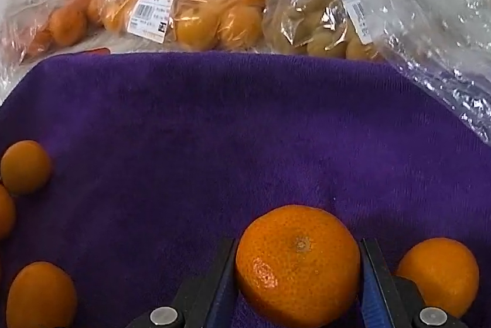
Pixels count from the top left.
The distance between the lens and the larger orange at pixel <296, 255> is 10.2 centimeters.
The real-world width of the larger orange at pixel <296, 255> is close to 3.7 centimeters.
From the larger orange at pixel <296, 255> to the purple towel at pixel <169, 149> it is 12.0 centimeters.
